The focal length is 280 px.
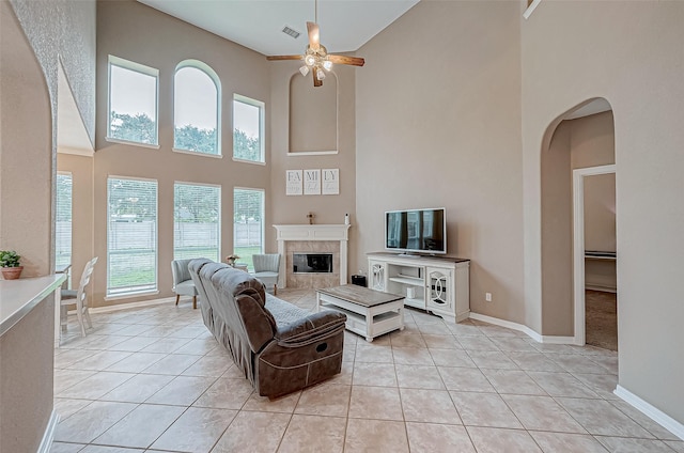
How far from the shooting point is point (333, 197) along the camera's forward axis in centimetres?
661

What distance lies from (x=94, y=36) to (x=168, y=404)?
549 cm

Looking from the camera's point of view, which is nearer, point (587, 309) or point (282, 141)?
point (587, 309)

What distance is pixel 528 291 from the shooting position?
3.72 m

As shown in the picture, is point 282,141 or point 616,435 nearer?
point 616,435

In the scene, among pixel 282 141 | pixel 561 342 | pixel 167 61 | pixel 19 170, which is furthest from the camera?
pixel 282 141

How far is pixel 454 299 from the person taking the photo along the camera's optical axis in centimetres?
415

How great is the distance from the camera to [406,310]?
4812 millimetres

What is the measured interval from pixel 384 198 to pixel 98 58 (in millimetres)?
5509

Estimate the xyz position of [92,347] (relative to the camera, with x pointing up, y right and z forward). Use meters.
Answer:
(-1.43, -2.94, 3.34)

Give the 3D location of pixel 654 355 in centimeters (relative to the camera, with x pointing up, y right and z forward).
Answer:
(-96, 234, 212)

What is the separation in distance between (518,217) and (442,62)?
291 centimetres

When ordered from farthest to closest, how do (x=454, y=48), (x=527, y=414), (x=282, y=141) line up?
(x=282, y=141) > (x=454, y=48) > (x=527, y=414)

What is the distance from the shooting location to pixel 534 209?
141 inches

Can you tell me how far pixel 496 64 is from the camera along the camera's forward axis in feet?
13.4

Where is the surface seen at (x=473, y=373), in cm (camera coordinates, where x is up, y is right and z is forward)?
(-143, 128, 275)

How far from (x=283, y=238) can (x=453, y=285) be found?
12.7 ft

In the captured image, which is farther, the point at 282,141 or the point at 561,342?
the point at 282,141

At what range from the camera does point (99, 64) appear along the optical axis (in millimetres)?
4711

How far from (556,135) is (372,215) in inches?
135

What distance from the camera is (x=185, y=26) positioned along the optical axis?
18.6ft

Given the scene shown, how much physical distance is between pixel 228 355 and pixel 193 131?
4669 mm

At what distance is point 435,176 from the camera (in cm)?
492
